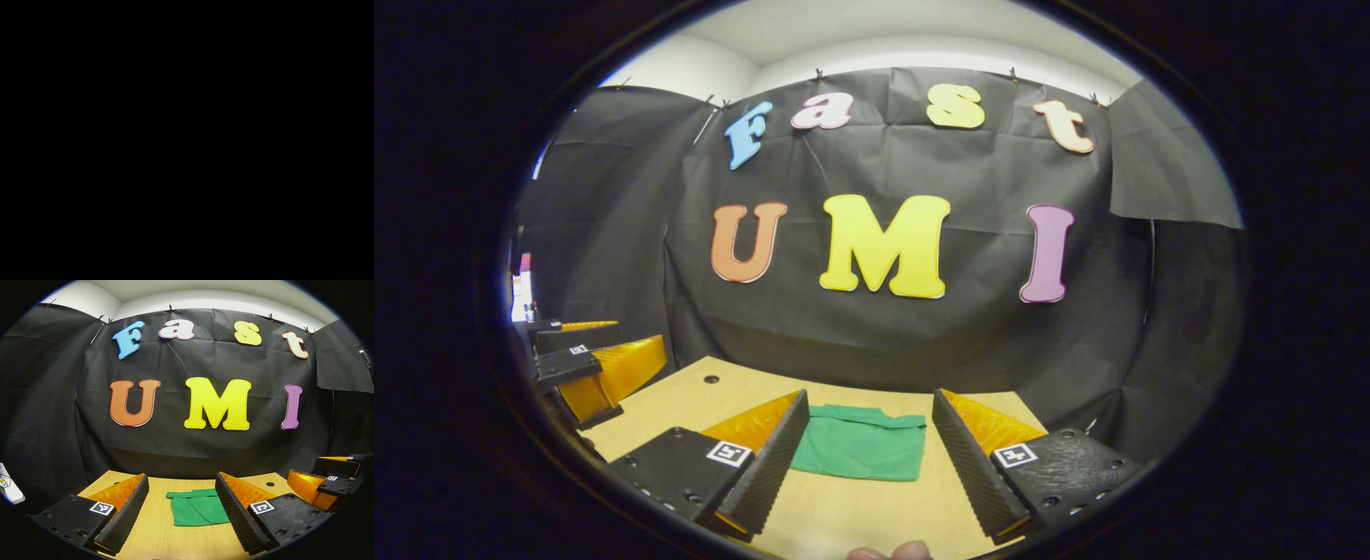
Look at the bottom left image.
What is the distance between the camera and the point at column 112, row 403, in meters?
Estimated at 0.590 m.

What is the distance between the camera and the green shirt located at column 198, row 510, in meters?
Estimated at 0.353 m.

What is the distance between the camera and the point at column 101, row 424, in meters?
Estimated at 0.596 m.

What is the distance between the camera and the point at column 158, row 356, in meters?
Estimated at 0.579 m.

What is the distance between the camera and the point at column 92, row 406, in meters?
Estimated at 0.584 m.

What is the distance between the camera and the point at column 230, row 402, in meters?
Estimated at 0.597 m.

